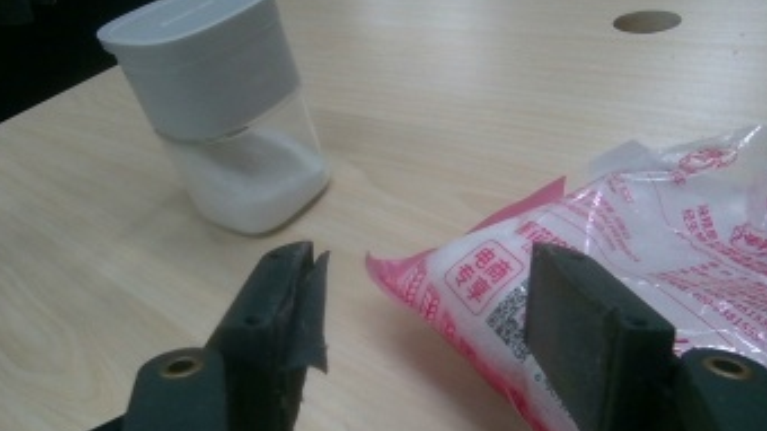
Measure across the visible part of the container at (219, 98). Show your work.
Actual span ~ 7.8 cm
Edges: (162, 140), (297, 73)
Span in the image = sqrt((297 - 162)**2 + (140 - 73)**2) = 151 px
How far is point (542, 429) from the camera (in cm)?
14.2
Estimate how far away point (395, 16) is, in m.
0.52
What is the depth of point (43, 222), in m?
0.35
